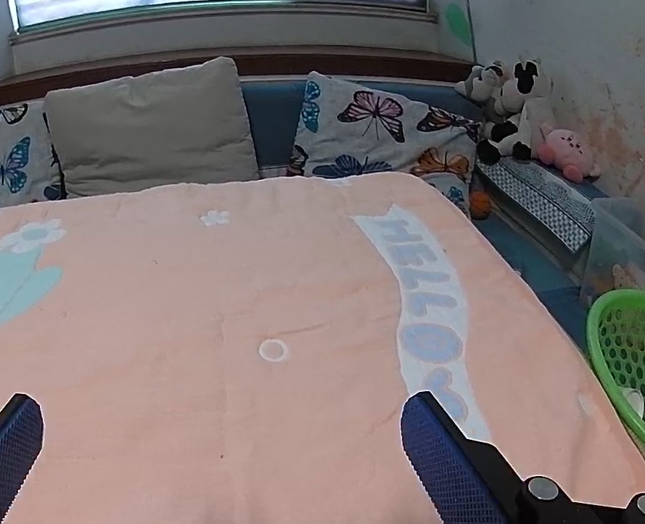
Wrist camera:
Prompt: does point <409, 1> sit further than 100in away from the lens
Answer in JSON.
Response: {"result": false}

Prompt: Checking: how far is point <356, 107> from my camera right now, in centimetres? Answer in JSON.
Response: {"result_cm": 128.0}

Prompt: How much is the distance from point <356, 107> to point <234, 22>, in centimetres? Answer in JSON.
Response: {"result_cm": 90.0}

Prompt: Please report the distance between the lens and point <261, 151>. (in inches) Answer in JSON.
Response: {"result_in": 52.6}

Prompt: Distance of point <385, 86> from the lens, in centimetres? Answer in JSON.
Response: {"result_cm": 141.5}

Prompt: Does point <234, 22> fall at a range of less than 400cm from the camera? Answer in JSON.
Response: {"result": true}

